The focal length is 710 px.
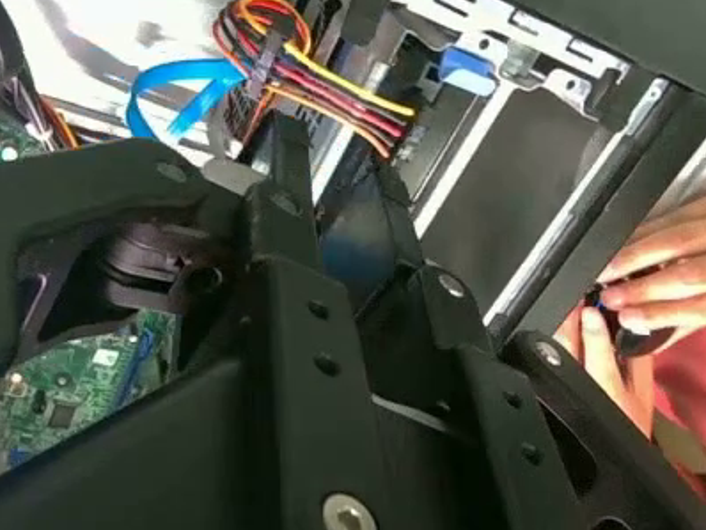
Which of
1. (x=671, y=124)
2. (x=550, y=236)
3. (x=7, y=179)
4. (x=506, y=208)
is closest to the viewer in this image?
(x=7, y=179)

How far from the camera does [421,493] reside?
0.083m

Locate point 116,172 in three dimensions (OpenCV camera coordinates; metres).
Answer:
(-0.035, -0.014, 0.100)

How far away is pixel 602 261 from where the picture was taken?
25.5 cm

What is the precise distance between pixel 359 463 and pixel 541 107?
24.6 centimetres

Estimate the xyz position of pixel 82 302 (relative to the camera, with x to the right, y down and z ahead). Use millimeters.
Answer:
(-40, 6, 102)

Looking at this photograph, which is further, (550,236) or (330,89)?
(550,236)

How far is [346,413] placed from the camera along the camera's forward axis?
0.252 ft

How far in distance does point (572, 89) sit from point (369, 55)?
0.213ft

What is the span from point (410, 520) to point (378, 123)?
0.153 metres

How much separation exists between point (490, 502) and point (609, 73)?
6.98 inches

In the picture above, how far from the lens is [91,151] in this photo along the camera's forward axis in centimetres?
10.2

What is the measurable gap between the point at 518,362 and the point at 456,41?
0.115m

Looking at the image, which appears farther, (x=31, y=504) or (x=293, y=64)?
(x=293, y=64)

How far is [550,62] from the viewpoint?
222 mm

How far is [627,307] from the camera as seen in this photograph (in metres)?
0.495

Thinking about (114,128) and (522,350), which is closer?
(522,350)

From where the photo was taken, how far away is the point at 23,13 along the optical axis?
303 mm

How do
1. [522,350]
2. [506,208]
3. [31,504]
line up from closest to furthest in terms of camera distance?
[31,504], [522,350], [506,208]

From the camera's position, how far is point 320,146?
23.8cm

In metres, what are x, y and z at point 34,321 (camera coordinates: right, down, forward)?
(-0.042, 0.008, 0.090)

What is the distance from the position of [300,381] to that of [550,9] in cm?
15.2

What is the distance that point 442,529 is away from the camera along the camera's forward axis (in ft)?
0.260
